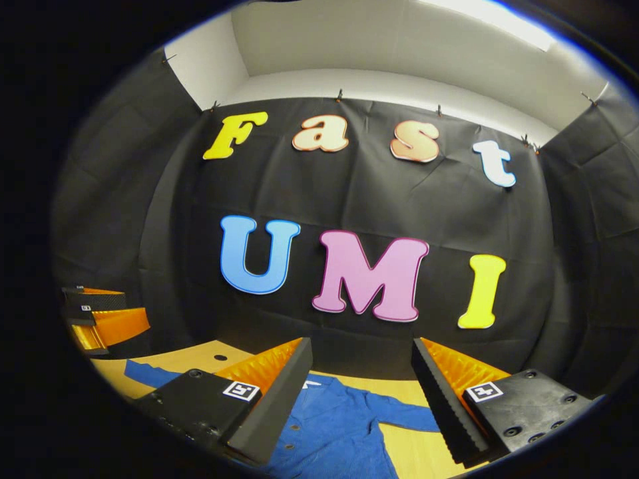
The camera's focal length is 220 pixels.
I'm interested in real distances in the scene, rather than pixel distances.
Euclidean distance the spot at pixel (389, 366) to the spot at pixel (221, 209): 97.6 cm
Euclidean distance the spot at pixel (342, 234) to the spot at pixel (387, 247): 16.3 cm
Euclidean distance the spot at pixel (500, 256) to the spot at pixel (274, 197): 91.8 cm
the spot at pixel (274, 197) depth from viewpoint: 81.3 cm
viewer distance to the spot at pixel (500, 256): 57.9 cm
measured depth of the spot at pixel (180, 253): 87.0 cm
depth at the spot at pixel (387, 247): 68.2 cm
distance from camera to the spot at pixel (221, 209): 84.9 cm
